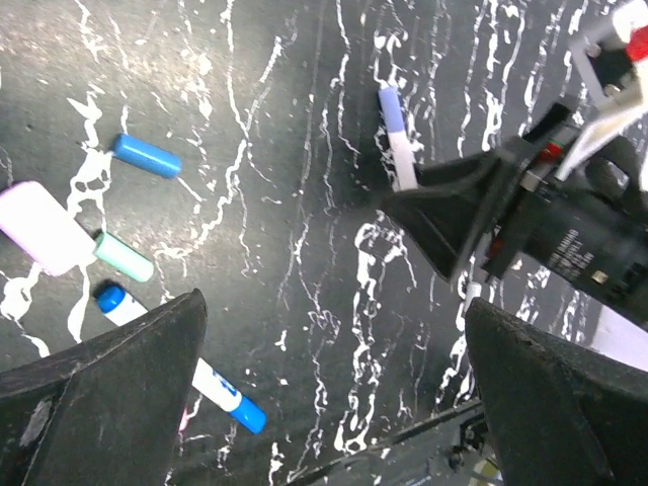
For the log: distance between the teal cap at pixel 124,256 and point 589,85? Answer: around 9.4 in
For the log: distance between the loose blue cap at pixel 148,156 and point 221,360? Answer: around 5.4 in
For the log: distance between point 285,89 and point 634,89? Answer: around 7.0 in
For the log: distance between point 162,211 and point 597,459? Answer: around 8.7 in
Distance of the loose blue cap at pixel 148,156 from the lens? Answer: around 8.6 in
point 285,89 or the teal cap at pixel 124,256 nearer to camera Answer: the teal cap at pixel 124,256
